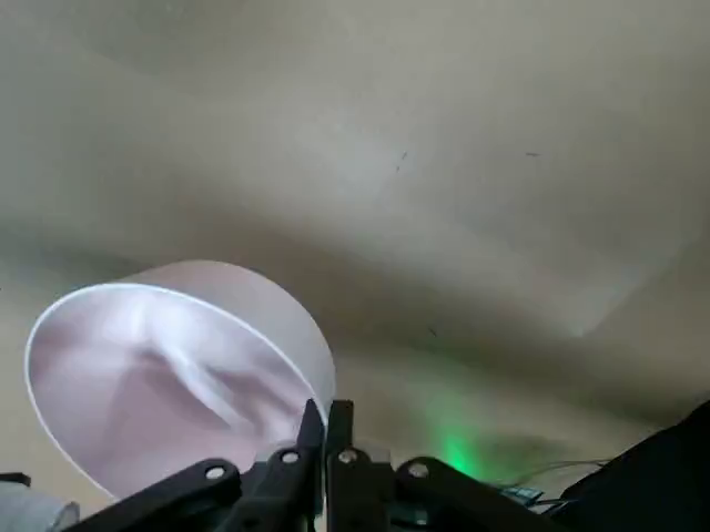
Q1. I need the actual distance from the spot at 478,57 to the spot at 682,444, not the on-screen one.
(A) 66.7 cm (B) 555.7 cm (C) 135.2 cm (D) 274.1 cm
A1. (A) 66.7 cm

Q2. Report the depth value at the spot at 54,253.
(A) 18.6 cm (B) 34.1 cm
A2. (B) 34.1 cm

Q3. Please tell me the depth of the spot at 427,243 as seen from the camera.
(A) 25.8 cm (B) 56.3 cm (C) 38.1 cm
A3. (C) 38.1 cm

